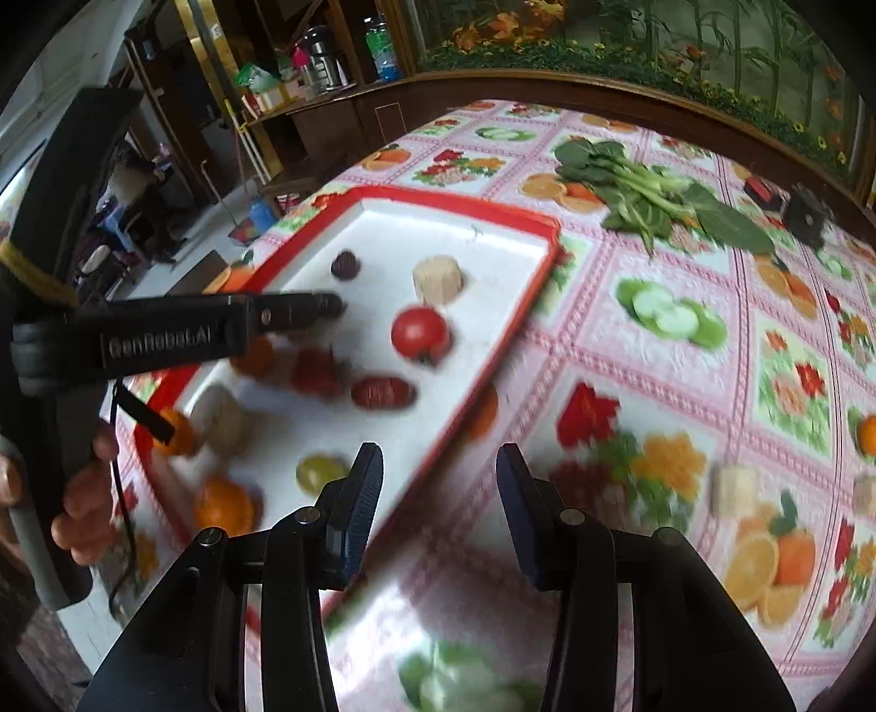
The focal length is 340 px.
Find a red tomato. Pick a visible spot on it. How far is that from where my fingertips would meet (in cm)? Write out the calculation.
Where the fingertips would meet: at (437, 458), depth ≈ 12.9 cm
Red tomato: at (421, 334), depth ≈ 17.6 cm
Ahead = object depth − fingertip depth = 17.6 − 12.9 = 4.7 cm
Right of the fingertips ≈ -0.8 cm
Down from the fingertips ≈ -5.2 cm
Distance = √(ahead² + right² + down²) = √(4.7² + (-0.8)² + (-5.2)²) = 7.1 cm
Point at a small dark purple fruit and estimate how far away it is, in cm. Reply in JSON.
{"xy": [345, 268], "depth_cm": 23.9}
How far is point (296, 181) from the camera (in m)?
1.161
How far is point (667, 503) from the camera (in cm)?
12.6
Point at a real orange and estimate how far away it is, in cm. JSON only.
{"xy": [223, 505], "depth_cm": 13.6}
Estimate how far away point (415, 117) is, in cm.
110.4
